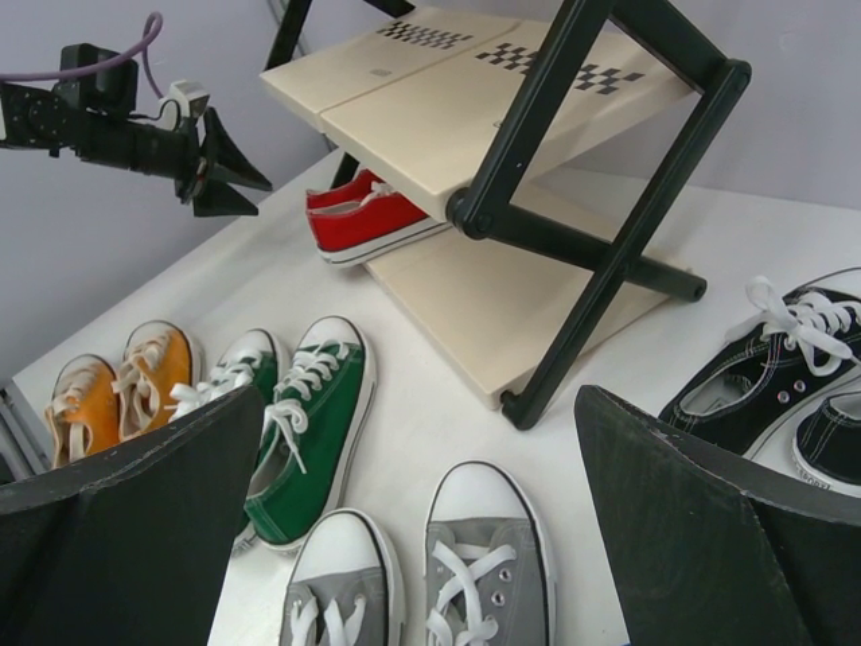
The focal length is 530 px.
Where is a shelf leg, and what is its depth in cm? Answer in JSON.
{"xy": [525, 407], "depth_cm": 44.2}
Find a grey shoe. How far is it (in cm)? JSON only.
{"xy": [345, 588], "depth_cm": 34.9}
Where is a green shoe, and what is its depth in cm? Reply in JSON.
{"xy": [315, 417], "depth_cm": 45.8}
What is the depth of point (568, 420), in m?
0.455
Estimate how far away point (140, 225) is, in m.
0.857
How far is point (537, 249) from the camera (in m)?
0.354
